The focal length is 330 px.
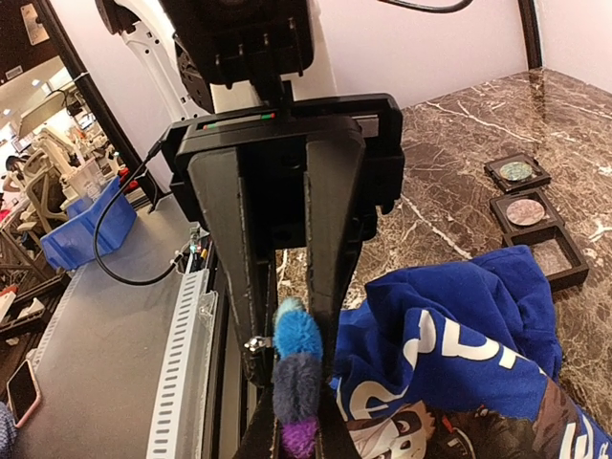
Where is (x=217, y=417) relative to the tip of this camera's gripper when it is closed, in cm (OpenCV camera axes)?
(-7.8, 12.9, 18.1)

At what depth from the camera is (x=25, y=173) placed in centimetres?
196.0

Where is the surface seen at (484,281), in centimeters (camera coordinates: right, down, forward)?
(10.8, 3.0, 16.7)

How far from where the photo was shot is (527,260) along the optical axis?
23.3 centimetres

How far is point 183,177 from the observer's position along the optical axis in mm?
130

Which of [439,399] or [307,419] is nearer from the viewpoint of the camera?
[307,419]

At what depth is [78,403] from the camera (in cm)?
33.8

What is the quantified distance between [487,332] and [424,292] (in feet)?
0.155

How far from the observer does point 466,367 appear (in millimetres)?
123

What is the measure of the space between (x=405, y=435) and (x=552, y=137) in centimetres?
47.6

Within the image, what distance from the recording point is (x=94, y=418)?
0.311m

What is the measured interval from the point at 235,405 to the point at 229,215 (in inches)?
9.70

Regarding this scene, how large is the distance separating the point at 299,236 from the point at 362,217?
0.032 m

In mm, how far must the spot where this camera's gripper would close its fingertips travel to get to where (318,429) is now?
27

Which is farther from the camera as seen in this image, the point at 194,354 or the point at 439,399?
the point at 194,354

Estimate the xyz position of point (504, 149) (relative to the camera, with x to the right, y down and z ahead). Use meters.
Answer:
(0.305, -0.118, 0.407)

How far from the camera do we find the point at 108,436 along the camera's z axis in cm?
28.4

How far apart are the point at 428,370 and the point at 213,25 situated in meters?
0.157

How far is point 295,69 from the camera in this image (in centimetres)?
9.2

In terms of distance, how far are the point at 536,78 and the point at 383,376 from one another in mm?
760

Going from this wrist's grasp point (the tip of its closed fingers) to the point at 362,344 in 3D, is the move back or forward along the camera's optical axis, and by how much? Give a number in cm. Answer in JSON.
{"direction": "forward", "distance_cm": 5.6}

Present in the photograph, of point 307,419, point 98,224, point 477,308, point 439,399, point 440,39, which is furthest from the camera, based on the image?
point 440,39

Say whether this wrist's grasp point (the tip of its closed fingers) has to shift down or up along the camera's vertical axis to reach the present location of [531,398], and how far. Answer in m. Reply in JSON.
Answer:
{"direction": "down", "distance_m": 0.022}

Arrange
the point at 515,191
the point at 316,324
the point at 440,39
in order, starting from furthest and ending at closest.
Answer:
the point at 440,39
the point at 515,191
the point at 316,324

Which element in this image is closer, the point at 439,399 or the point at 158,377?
the point at 439,399

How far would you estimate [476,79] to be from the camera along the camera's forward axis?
615mm

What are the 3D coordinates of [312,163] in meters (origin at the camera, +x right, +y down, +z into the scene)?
(0.005, -0.022, 0.107)
